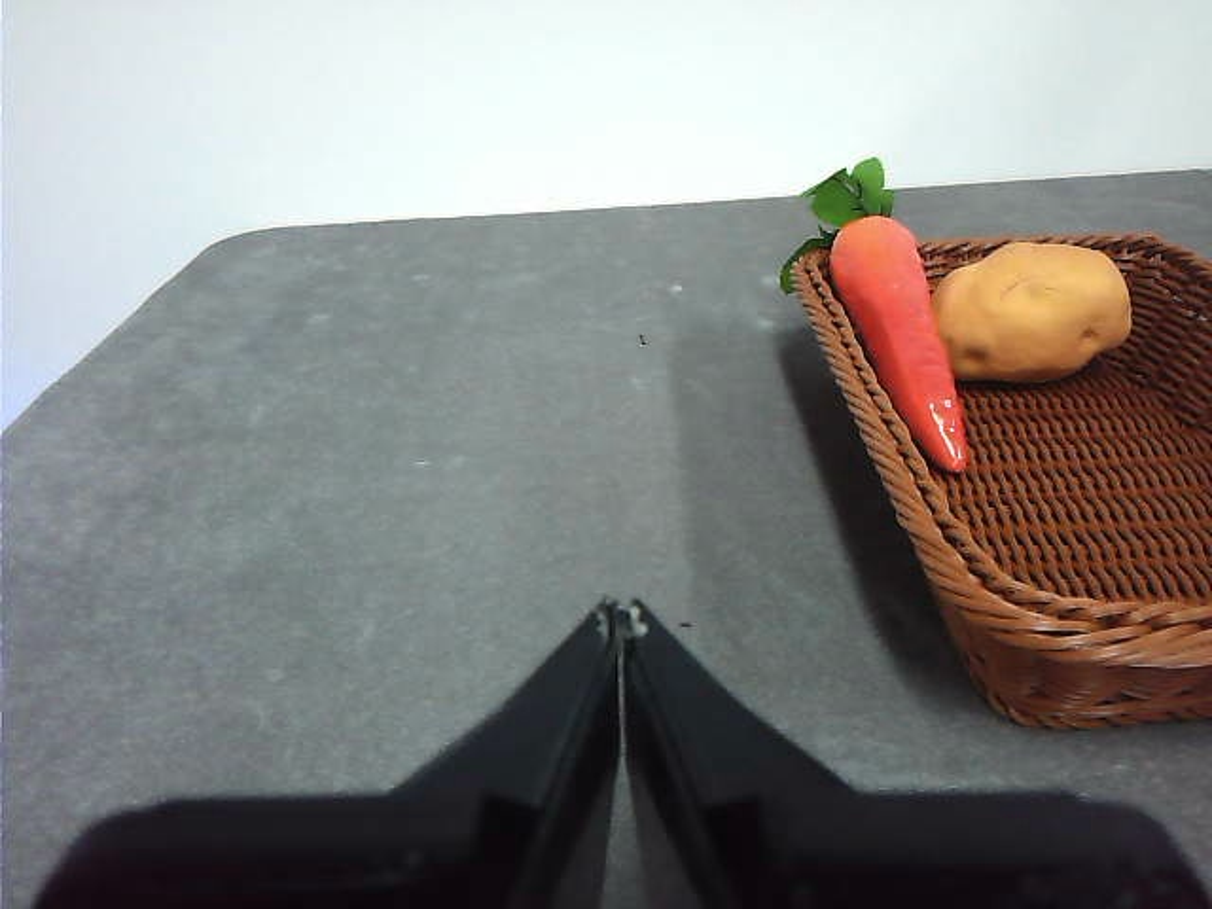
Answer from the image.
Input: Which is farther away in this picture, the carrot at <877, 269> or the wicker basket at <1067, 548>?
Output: carrot
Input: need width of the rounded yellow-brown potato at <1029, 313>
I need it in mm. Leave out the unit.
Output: 83
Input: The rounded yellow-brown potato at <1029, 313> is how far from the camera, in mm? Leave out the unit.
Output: 376
